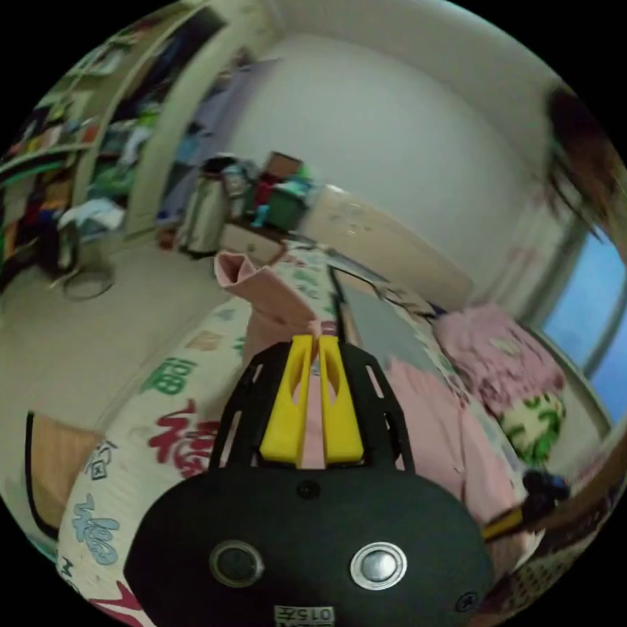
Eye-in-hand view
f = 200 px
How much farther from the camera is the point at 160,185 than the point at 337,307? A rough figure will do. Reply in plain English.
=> Taking the point at 337,307 as the reference, the point at 160,185 is farther away by 62cm.
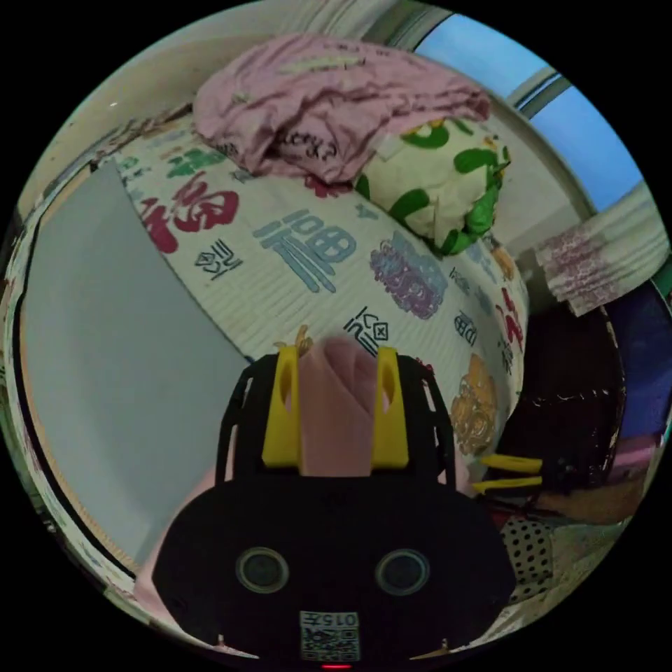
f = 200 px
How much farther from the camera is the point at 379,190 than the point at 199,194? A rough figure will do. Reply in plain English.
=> Taking the point at 199,194 as the reference, the point at 379,190 is farther away by 12cm.
